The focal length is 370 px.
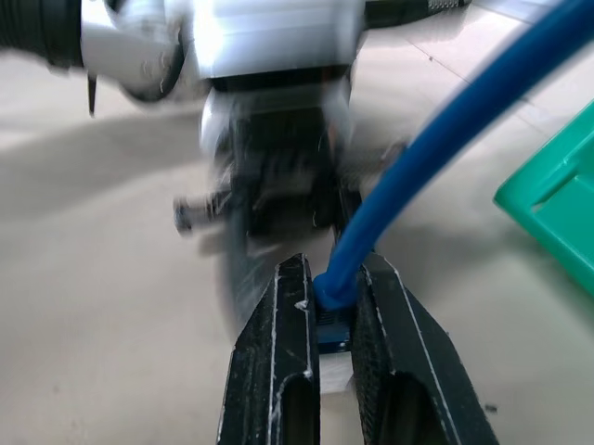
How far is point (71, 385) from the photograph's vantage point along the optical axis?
0.410 feet

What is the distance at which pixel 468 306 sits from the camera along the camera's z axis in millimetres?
135

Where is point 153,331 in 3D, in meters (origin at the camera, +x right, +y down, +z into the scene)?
(-0.052, 0.040, 0.136)

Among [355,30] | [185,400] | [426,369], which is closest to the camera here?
[426,369]

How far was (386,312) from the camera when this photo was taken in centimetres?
6.7

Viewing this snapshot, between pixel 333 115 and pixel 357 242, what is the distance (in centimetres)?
7.4

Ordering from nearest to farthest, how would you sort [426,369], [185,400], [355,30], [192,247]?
1. [426,369]
2. [355,30]
3. [185,400]
4. [192,247]

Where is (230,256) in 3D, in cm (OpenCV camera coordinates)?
(-2.2, 1.2, 13.2)

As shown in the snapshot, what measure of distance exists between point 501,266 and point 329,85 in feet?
0.330

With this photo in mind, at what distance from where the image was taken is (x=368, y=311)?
68mm

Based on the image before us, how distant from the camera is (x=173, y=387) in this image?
122 mm

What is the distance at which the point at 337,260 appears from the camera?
0.067m

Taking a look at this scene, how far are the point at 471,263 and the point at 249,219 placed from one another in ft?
0.299

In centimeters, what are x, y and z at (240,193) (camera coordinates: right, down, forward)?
(-1.8, -1.1, 13.0)

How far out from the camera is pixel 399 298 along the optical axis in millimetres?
70

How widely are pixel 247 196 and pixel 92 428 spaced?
3.56 inches

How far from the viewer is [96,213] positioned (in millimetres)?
184

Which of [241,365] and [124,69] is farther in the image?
[124,69]

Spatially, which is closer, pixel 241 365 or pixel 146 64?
pixel 241 365

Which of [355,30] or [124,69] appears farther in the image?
[124,69]

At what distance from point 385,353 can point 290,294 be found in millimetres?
22

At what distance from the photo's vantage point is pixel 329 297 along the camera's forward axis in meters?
0.075

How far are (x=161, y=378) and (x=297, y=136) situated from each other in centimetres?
9.4
